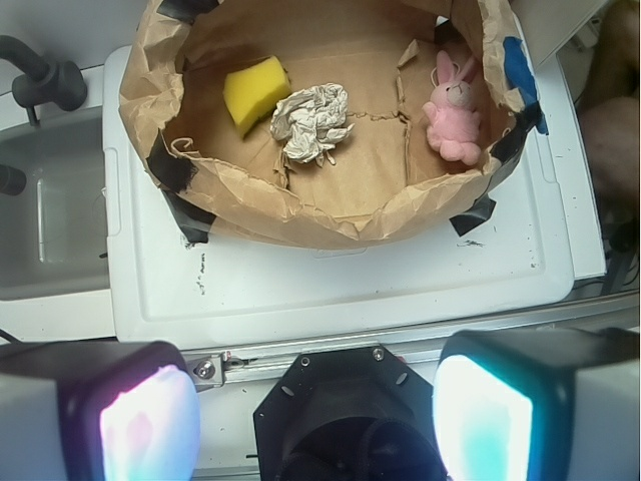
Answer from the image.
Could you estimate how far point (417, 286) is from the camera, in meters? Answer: 0.29 meters
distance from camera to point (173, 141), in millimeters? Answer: 198 millimeters
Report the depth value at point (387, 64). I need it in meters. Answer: 0.30 meters
